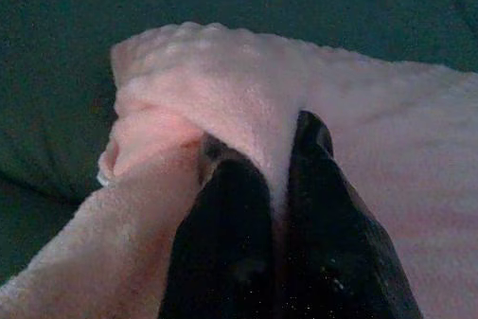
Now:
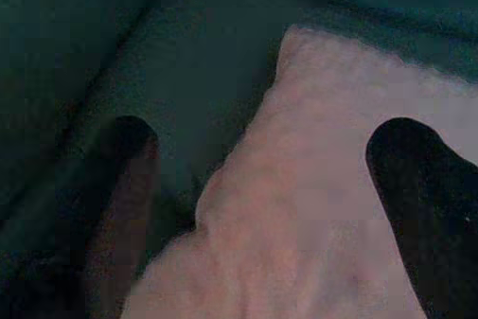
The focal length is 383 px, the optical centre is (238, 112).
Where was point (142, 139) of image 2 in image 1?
on the gripper
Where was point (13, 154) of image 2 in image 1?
out of view
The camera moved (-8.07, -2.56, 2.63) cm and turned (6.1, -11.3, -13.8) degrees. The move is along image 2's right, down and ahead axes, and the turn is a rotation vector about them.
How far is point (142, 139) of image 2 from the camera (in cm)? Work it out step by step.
Same point in image 1: it moves with the camera, so can't triangulate
Estimated depth: about 9.2 cm
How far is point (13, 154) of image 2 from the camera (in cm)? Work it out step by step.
Same point in image 1: out of view, so can't triangulate
Estimated depth: about 21.5 cm
